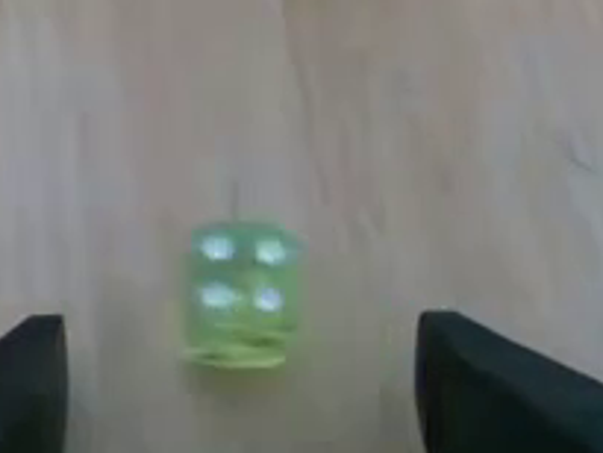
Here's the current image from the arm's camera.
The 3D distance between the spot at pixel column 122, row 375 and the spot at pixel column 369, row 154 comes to 1.8 in.
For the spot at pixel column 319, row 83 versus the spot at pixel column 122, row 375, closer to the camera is the spot at pixel column 122, row 375.
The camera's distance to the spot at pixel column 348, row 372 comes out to 4.6 in.
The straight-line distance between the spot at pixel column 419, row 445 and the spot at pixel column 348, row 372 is 0.5 in.
